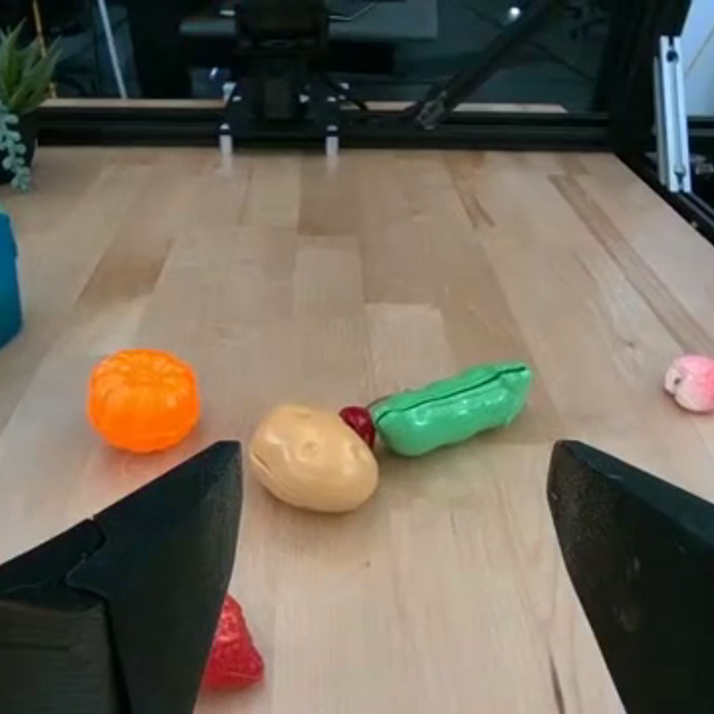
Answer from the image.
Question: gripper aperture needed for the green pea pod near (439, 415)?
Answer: roughly 3.0 centimetres

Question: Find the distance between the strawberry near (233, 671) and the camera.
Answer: roughly 20.8 centimetres

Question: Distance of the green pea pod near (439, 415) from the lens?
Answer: roughly 29.2 centimetres

